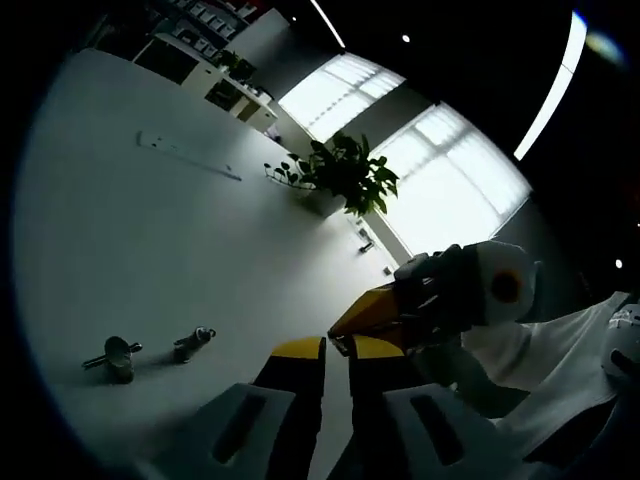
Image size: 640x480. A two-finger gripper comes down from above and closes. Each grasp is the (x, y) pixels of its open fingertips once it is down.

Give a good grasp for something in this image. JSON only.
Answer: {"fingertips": [[184, 326], [192, 364]]}

